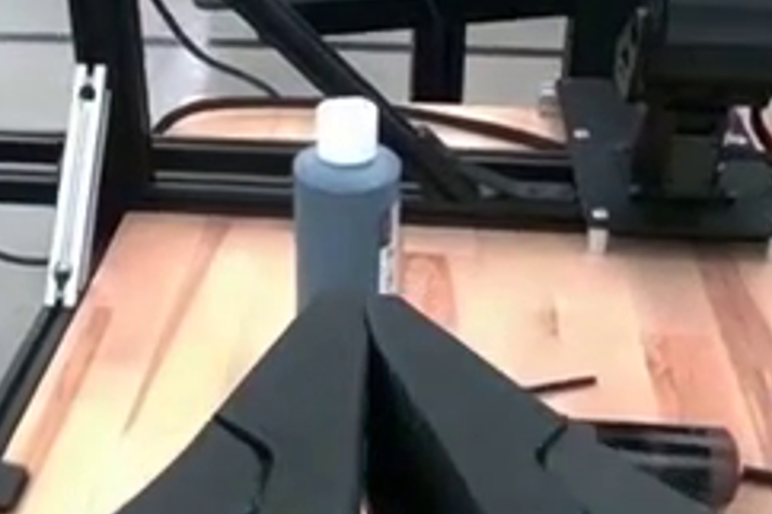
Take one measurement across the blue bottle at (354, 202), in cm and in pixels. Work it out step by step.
Physical size ≈ 4.8 cm
Edge pixels: (295, 202), (400, 202)
Apparent size = 400 − 295 = 105 px
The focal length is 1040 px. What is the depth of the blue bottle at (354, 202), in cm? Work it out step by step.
Distance from the camera = focal length × physical size / apparent size = 1040 × 4.8 / 105 = 47.5 cm
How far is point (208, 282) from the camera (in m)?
0.629
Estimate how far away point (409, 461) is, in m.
0.082
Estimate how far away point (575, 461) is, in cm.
6.9
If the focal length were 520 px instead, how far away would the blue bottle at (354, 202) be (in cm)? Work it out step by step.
Distance from the camera = focal length × physical size / apparent size = 520 × 4.8 / 105 = 23.8 cm
